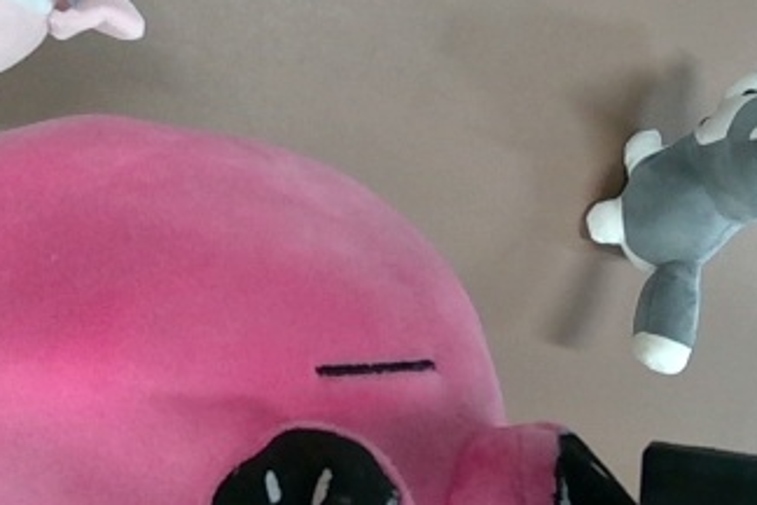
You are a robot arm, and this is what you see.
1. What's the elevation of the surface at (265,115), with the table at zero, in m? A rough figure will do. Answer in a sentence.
Its height is 0.00 m.
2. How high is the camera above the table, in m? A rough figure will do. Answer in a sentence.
The camera is at 0.55 m.
